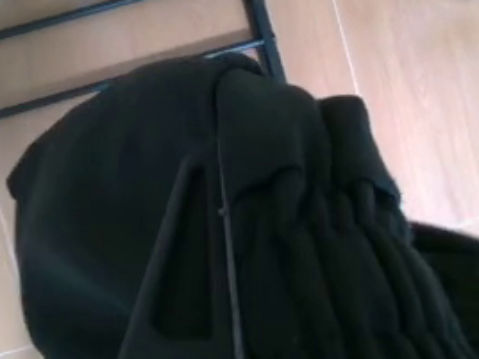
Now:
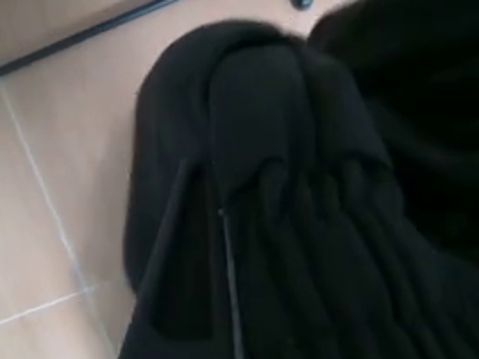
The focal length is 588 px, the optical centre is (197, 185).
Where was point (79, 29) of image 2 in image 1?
[63, 88]
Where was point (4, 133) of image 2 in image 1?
out of view
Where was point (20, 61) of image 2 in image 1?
[1, 112]
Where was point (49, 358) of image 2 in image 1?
out of view
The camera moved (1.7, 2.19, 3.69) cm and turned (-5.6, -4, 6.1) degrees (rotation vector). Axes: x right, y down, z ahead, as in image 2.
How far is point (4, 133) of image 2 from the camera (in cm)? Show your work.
Same point in image 1: out of view, so can't triangulate
Depth ≈ 126.5 cm
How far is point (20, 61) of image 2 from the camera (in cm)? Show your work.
Same point in image 1: (1, 112)
Lens distortion: small
Corrected for the turn = (1, 112) rotated by (5.6, 4, -6.1) degrees = (33, 74)
Parallax in x = 33 - 20 = 13 px
Pixels from centre = 33 - 197 = -164 px
Depth = (focal length * move right - pixels from centre * move ahead) / parallax = (588 * 1.7 - (-164) * 3.69) / 13 = (999.6 - (-605.16)) / 13 = 1604.76 / 13 = 123.4 cm
